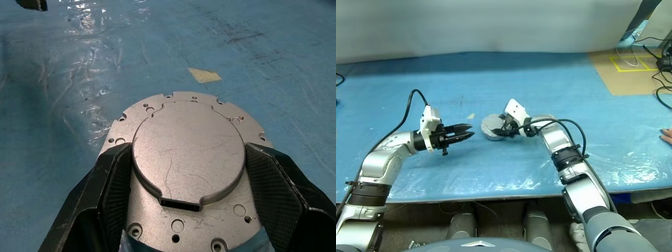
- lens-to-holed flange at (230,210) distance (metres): 0.082
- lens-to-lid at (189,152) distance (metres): 0.092
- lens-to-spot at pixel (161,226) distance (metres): 0.079
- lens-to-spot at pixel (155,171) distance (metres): 0.087
